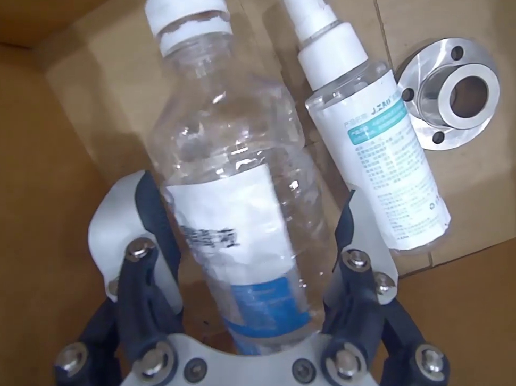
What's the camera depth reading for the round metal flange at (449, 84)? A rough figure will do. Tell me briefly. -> The round metal flange at (449, 84) sits 12 cm from the camera.
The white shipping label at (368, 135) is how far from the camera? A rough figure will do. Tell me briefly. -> Measured from the camera, the white shipping label at (368, 135) is 11 cm away.
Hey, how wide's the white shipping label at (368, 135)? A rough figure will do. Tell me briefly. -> The width across the white shipping label at (368, 135) works out to 4 cm.
